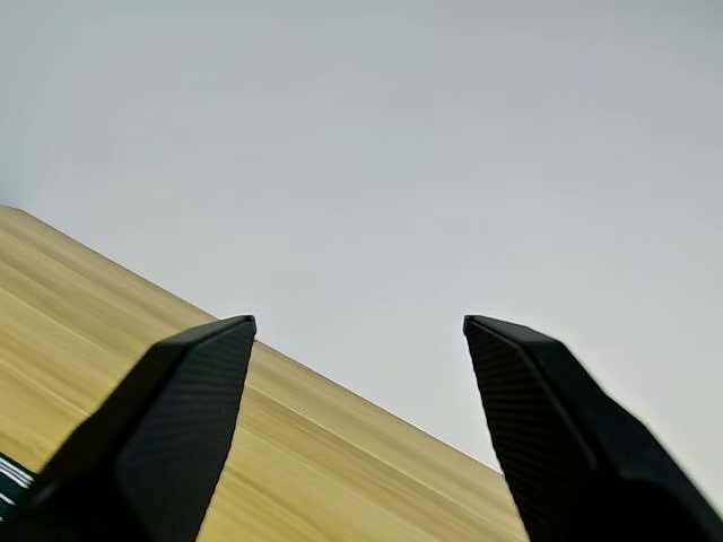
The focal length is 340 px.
What's the distance from my viewpoint to point 638,287?
Estimated at 0.573 metres.
Estimate the distance from the camera to point 343,117.
0.614 metres, roughly.
How far off is point 519,80 from whoever took this picture?
I'd say 0.555 metres.
Please estimate how far point 246,499 lies from point 519,80.
I get 0.689 metres.
Which has the lower depth value, point 490,171 or point 120,400?
That's point 120,400.
does point 467,23 sit further than 1 metre away from the lens
True or false?
False.
Judge whether point 246,499 lies more than 0.2 metres away from the camera. True or false?
True.
